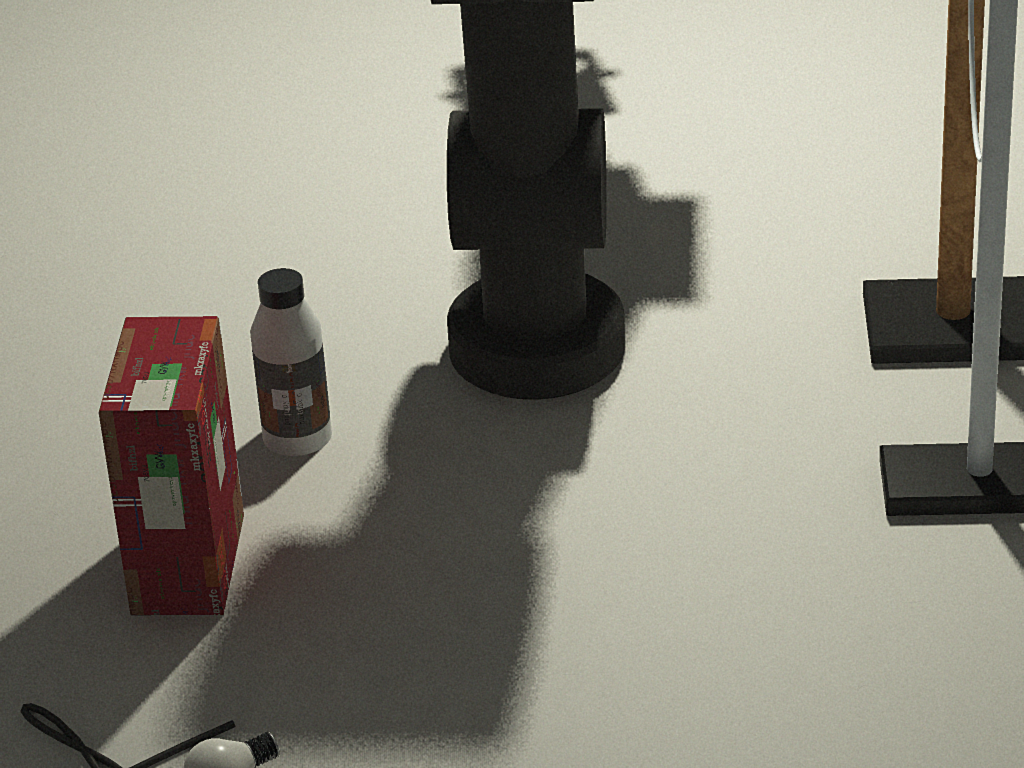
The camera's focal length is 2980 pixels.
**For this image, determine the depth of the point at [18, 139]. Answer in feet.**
Approx. 7.9 feet.

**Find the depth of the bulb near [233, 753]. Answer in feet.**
Approx. 5.7 feet.

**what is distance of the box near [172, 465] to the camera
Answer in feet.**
Approx. 6.0 feet.

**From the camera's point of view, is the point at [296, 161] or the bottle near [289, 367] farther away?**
The point at [296, 161].

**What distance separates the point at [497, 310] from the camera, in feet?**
Approx. 6.8 feet.

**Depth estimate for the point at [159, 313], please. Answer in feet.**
Approx. 7.2 feet.

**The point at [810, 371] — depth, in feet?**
Approx. 6.8 feet.

